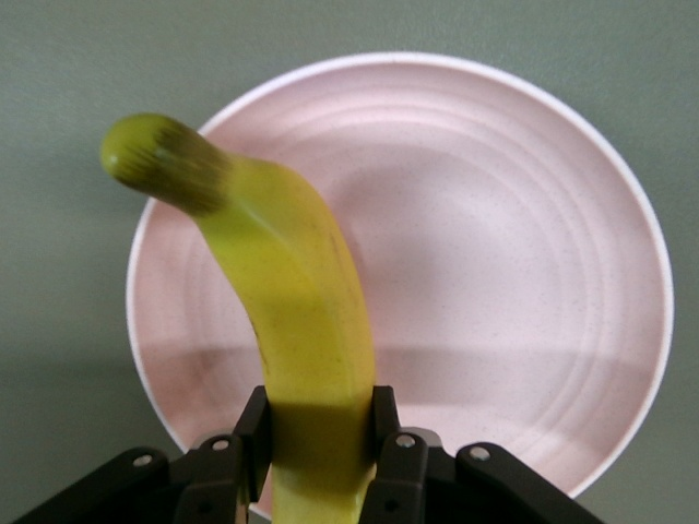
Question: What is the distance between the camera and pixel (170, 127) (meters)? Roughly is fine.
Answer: 0.10

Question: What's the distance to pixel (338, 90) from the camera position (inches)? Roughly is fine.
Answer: 6

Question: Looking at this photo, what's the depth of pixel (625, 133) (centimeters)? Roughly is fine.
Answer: 15

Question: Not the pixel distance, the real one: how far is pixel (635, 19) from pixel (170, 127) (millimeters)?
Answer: 154

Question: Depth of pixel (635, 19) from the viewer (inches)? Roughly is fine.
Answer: 6

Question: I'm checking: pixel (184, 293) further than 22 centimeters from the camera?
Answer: no

